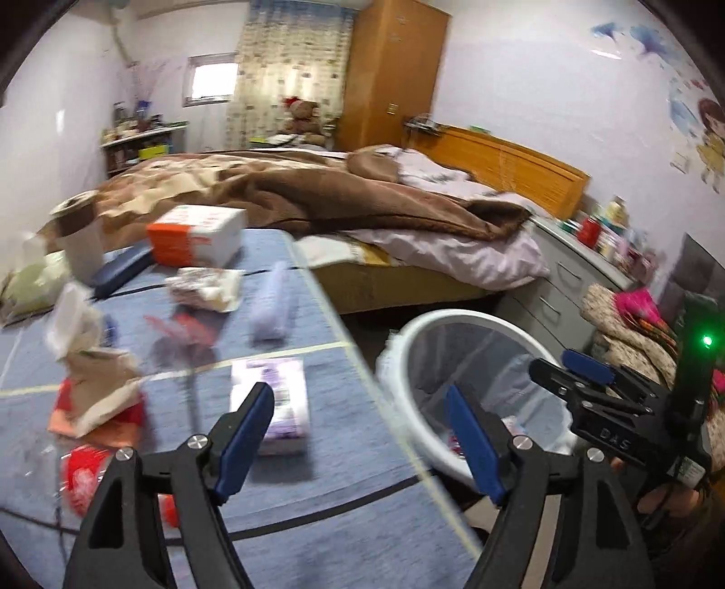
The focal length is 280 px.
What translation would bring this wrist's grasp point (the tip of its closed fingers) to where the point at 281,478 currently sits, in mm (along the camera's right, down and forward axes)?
(-55, 85, 41)

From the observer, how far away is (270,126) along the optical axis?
6.742ft

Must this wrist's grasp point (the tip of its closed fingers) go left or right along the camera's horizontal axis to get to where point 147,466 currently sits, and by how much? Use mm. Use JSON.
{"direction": "left", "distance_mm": 65}

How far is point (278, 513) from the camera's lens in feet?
0.491

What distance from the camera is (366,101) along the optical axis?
1609 mm

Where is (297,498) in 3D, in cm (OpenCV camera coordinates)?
(-4.3, 13.0, 16.1)

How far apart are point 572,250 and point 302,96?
8.264 feet

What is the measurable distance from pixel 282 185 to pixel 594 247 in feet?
3.196

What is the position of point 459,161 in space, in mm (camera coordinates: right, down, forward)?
(624, -940, 1467)

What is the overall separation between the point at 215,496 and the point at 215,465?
1.0 cm

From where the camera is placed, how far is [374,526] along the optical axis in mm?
153

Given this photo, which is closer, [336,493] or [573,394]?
[573,394]

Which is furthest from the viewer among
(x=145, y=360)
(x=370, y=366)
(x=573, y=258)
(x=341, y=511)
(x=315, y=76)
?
(x=315, y=76)

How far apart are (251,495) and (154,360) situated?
16.5 cm

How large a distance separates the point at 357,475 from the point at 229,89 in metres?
2.888

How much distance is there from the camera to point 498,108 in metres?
1.192

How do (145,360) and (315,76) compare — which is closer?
(145,360)

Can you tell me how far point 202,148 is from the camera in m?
1.956

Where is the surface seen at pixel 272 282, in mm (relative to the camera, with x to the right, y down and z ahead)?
(-95, -33, 296)

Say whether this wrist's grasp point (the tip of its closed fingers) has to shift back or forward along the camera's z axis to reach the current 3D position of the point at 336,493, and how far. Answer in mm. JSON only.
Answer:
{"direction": "forward", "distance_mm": 39}

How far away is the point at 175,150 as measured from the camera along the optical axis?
1652 mm

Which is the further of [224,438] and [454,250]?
[454,250]

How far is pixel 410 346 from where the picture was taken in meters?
0.311

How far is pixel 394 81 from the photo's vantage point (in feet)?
4.963

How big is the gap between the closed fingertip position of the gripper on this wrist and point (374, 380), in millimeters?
135

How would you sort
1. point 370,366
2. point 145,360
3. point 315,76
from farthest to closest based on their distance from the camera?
1. point 315,76
2. point 370,366
3. point 145,360

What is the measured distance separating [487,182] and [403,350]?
1.411 metres
